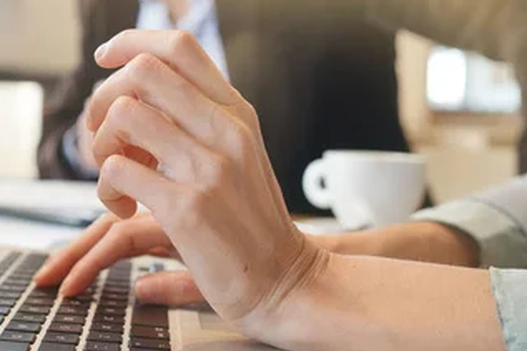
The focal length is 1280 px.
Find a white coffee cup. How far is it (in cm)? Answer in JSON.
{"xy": [366, 187], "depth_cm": 94.3}
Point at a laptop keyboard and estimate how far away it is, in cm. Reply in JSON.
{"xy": [54, 323], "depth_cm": 54.8}
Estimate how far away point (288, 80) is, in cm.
126.7
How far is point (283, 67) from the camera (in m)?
1.270
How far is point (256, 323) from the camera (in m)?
0.538
